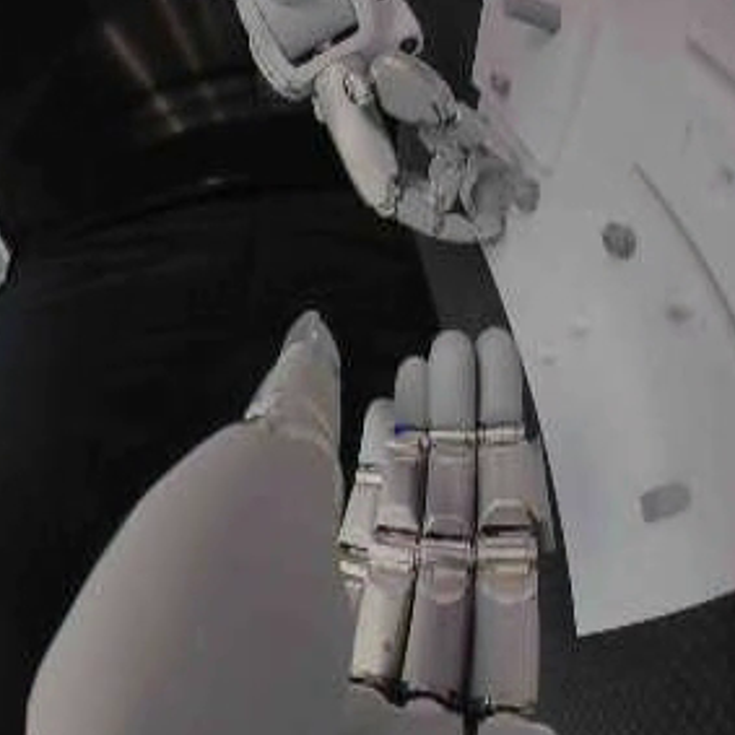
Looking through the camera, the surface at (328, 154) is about 1227 mm away.
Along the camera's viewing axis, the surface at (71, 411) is 773 mm out.
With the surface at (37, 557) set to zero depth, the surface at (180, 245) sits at 553 mm.
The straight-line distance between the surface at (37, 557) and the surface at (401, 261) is 1197 mm.
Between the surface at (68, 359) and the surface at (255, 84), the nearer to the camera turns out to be the surface at (68, 359).
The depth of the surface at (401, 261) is 1061 mm.
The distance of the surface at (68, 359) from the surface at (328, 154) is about 1046 mm.
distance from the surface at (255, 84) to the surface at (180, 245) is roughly 510 mm
